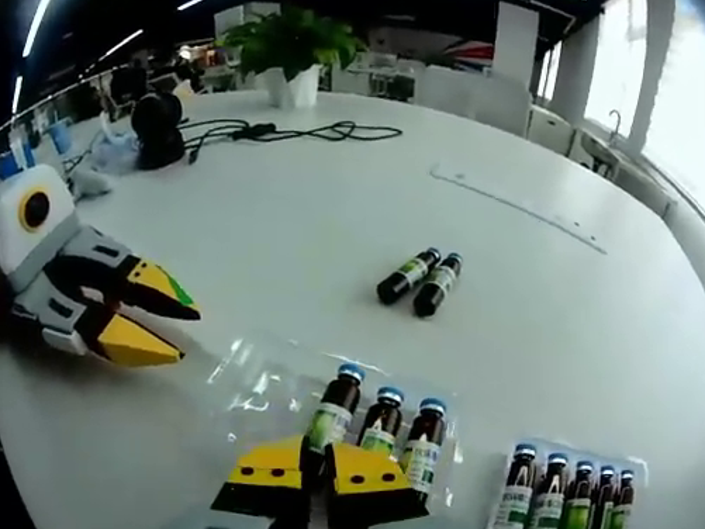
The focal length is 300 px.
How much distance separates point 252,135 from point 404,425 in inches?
21.36

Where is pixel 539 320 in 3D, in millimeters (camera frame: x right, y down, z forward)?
(161, 42, 214)

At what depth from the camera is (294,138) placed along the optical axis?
20.28 inches

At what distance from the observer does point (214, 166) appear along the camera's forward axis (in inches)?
16.26

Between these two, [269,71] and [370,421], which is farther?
[269,71]

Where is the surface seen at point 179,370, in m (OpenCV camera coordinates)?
(-0.112, 0.067, 0.159)

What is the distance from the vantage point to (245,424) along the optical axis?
140mm

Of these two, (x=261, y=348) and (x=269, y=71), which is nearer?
(x=261, y=348)

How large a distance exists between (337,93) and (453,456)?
115.8 cm

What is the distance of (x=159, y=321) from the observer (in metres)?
0.187

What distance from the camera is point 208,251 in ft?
0.832

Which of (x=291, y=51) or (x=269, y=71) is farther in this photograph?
(x=269, y=71)

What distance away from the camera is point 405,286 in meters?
0.216

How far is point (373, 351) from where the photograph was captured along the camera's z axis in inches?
7.28

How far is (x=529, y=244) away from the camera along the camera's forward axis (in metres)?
0.301

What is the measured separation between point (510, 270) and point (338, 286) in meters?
0.167

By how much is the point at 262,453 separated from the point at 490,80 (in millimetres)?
1356
